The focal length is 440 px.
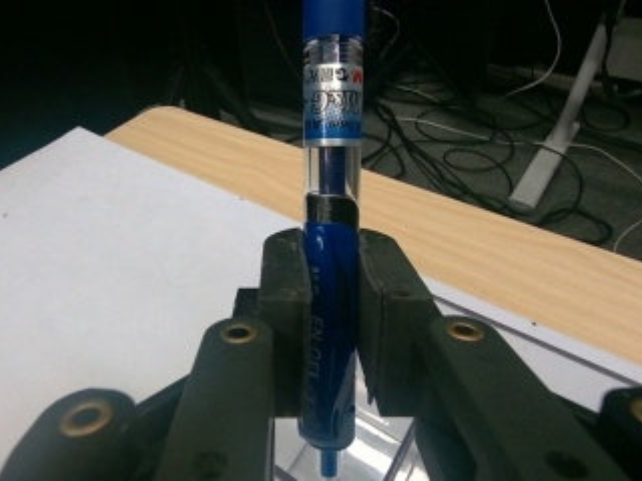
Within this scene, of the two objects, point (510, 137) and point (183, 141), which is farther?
point (510, 137)

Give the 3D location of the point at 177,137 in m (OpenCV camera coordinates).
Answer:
(-0.137, -0.099, 0.407)

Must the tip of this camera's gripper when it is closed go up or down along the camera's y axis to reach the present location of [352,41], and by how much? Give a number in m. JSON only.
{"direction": "up", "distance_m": 0.047}

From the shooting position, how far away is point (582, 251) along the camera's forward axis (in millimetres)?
295

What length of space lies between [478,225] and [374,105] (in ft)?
4.683

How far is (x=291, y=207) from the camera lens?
12.96 inches

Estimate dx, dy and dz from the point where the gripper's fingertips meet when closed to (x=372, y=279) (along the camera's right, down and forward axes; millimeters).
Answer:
(9, 1, -28)

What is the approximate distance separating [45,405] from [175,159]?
23.4 cm

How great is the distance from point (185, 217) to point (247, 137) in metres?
0.138

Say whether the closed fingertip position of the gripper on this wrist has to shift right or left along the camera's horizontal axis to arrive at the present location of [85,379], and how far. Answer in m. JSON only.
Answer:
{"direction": "left", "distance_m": 0.119}

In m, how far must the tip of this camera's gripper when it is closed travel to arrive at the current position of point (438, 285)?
0.153

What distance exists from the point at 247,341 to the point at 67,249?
26.1 centimetres

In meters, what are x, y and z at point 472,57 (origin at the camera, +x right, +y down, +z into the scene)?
(0.482, -0.588, 1.430)

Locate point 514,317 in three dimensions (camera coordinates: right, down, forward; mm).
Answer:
(100, 40, 234)

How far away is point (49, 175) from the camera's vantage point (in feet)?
1.104

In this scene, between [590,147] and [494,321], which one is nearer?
[494,321]

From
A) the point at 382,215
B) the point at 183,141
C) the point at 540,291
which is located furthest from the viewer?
the point at 183,141

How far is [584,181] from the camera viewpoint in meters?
1.327

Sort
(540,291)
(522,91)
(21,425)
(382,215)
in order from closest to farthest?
(21,425) < (540,291) < (382,215) < (522,91)

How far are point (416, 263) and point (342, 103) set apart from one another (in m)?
0.210

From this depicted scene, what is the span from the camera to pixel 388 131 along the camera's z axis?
5.053ft

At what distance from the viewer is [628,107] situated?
1598 mm

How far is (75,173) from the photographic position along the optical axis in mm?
337

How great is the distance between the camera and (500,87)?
1703 mm

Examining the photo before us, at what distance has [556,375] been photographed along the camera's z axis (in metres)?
0.212

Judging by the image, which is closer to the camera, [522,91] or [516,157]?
[516,157]
